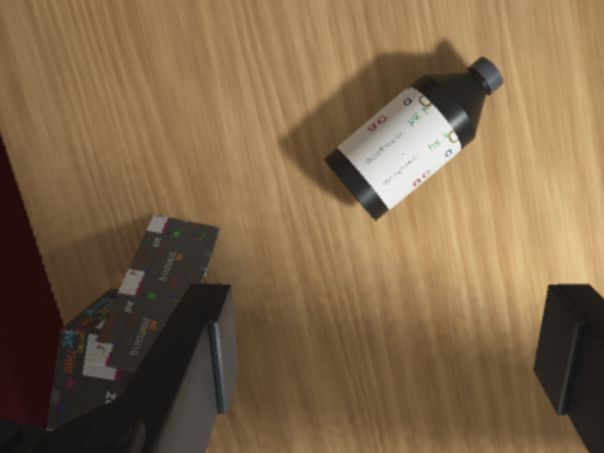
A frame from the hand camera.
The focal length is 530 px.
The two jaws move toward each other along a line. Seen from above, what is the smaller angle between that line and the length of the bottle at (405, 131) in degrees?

40 degrees

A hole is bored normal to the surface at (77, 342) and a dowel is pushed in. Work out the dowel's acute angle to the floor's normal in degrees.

0 degrees

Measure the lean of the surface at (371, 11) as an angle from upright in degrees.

90 degrees

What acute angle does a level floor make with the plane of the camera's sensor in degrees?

9 degrees

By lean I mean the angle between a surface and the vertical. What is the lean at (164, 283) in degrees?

34 degrees

